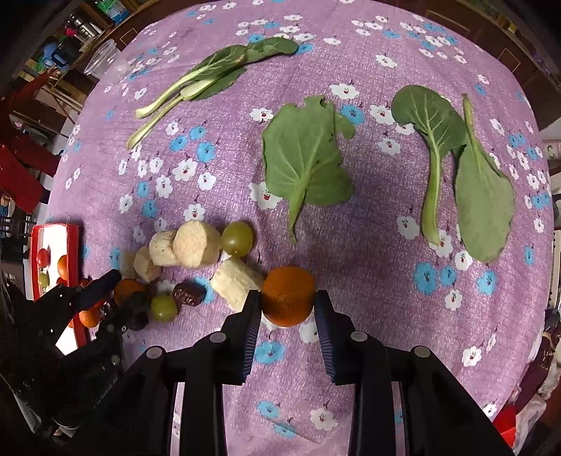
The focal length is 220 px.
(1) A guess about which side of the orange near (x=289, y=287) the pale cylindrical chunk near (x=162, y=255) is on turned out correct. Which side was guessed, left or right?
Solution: left
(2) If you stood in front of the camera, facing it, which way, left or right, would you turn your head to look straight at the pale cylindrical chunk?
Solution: right
